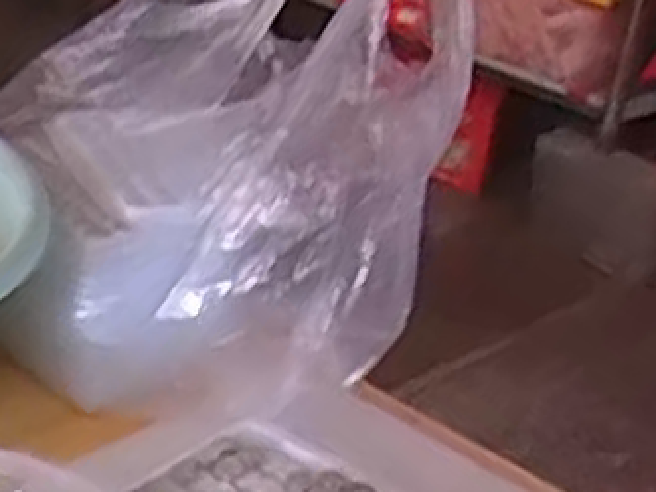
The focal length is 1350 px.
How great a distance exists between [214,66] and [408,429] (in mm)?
197

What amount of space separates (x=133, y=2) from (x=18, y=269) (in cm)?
16.9

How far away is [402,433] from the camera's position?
622 millimetres

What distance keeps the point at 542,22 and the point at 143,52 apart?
195.5 centimetres

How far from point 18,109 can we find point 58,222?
0.373ft

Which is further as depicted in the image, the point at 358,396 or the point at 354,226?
the point at 358,396

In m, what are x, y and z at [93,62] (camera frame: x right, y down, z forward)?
(-0.119, -0.094, 0.686)

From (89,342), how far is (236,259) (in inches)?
3.20

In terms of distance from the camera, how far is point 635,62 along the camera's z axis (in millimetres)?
2487

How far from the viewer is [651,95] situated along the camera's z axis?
2.55 m

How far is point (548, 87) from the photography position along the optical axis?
2556 millimetres

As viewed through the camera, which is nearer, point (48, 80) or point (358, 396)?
point (358, 396)

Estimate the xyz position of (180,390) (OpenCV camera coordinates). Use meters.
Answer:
(-0.063, 0.062, 0.578)

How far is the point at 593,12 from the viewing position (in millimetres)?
2567

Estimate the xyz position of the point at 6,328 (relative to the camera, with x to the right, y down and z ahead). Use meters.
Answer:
(-0.151, 0.039, 0.627)

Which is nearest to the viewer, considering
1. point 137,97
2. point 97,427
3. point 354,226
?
point 354,226

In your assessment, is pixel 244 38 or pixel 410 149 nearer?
pixel 410 149

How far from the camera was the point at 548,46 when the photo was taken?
8.341 feet

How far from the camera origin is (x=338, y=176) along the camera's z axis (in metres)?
0.53

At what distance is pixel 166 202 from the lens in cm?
61.9

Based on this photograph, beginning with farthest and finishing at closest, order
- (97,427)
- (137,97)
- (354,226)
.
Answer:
(137,97) → (97,427) → (354,226)

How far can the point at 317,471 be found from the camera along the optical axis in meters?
0.55

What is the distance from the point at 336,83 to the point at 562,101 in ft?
6.84
